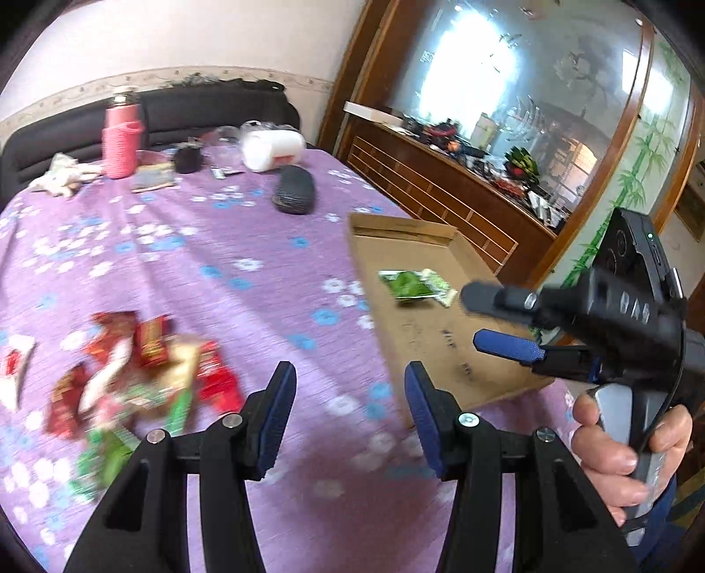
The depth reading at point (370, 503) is 16 cm.
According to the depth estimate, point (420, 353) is 27 cm from the camera.
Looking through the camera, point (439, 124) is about 97 cm away.
